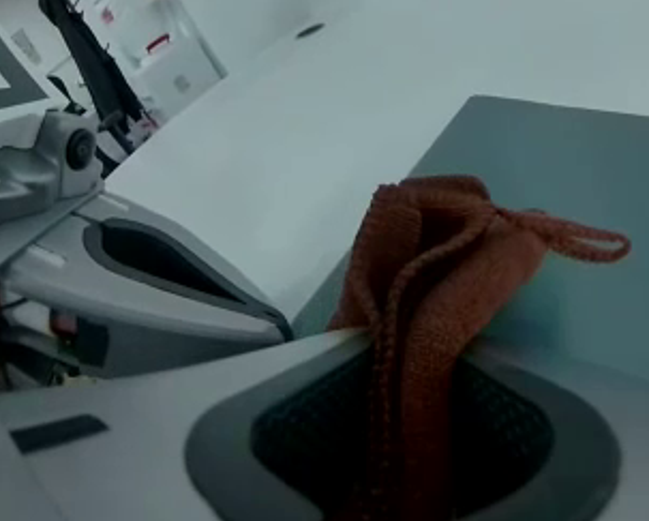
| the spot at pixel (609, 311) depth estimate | 0.10 metres |
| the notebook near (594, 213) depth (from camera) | 0.11 metres |
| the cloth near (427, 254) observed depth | 0.10 metres |
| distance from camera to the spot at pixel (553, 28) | 0.21 metres |
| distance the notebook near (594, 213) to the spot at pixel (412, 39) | 0.33 metres |
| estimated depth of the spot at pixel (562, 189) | 0.12 metres |
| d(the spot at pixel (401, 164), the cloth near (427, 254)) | 0.13 metres |
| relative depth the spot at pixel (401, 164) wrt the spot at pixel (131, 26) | -0.85 metres |
